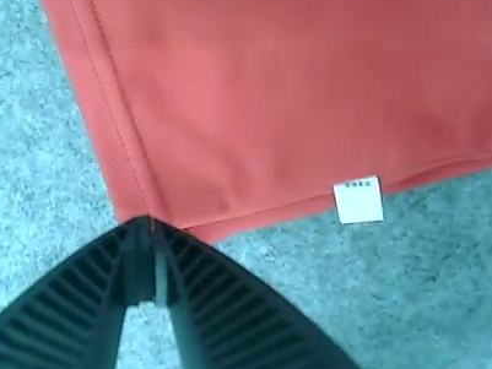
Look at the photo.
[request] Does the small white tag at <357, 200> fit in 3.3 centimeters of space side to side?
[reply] yep
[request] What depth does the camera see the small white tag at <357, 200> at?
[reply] around 7.6 inches
